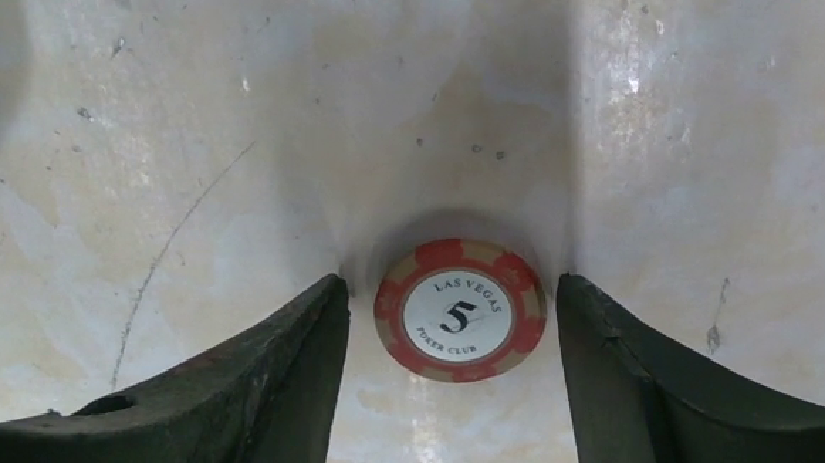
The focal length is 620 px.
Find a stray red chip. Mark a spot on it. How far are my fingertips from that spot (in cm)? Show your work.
Where the fingertips would meet: at (455, 285), depth ~ 14.9 cm
Stray red chip: at (460, 310), depth ~ 14.7 cm
Forward = object depth - fingertip depth = 14.7 - 14.9 = -0.2 cm
Right of the fingertips ~ 0.1 cm
Down from the fingertips ~ 0.6 cm
Straight-line distance = sqrt(forward**2 + right**2 + down**2) = sqrt((-0.2)**2 + 0.1**2 + 0.6**2) = 0.6 cm
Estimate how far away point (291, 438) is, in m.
0.097
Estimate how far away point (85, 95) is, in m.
0.132
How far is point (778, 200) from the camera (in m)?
0.144
